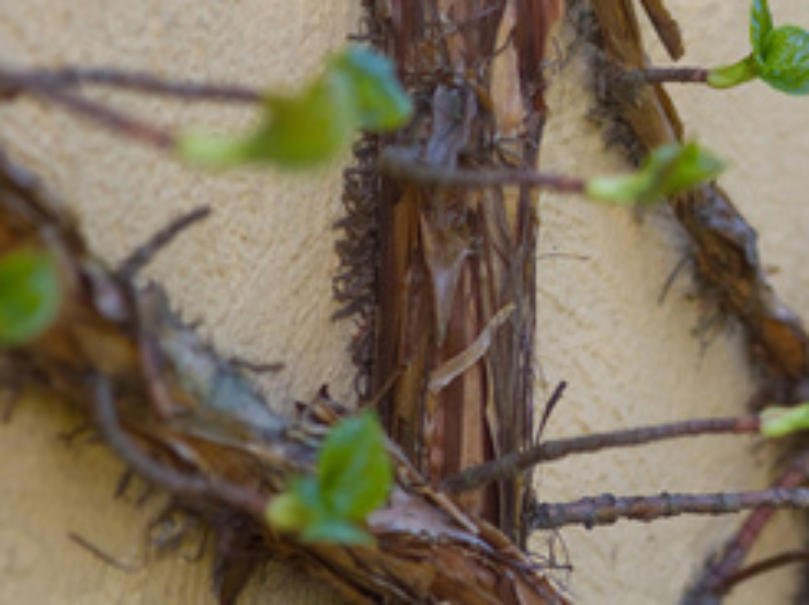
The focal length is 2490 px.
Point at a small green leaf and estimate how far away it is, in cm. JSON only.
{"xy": [310, 116], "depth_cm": 34.8}
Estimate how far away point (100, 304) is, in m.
0.404
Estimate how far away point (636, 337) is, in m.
0.531
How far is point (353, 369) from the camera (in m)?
0.473
